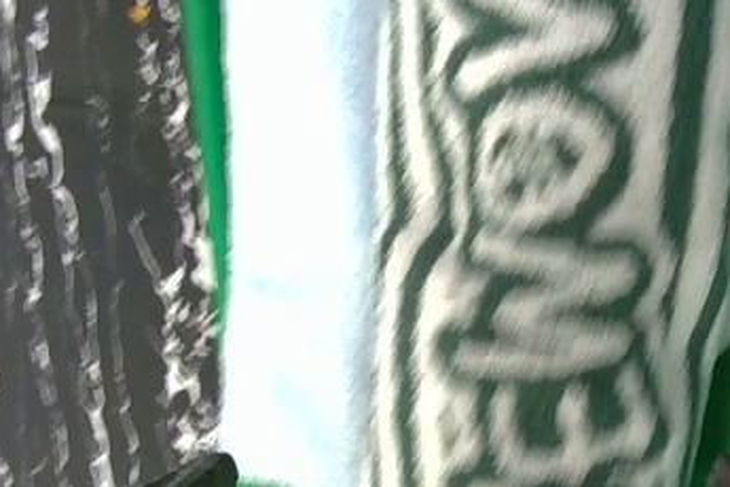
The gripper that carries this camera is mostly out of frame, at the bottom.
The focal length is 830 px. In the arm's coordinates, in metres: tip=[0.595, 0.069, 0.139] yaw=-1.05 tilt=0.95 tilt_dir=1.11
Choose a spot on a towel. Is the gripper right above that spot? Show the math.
Towel: pixel (610, 11)
Where the gripper would land: (635, 417)
Gap right in the image ≈ 0.002 m
Gap up in the image ≈ 0.089 m
Image right, in the arm's axes = (cos(yaw), sin(yaw)) = (cos(-1.05), sin(-1.05)) = (0.498, -0.867)
Image up, in the arm's axes = (-sin(yaw), cos(yaw)) = (0.867, 0.498)
Move = gap right × image right + gap up × image up = 0.002 × (0.498, -0.867) + 0.089 × (0.867, 0.498) = (0.078, 0.043) m
Target = tip + move = (0.595, 0.069) + (0.078, 0.043) = (0.673, 0.112) m
Length of the move = √(0.078² + 0.043²) = 0.089 m
Lined up (within 0.02 m)? 0.089 ≥ 0.02, so no
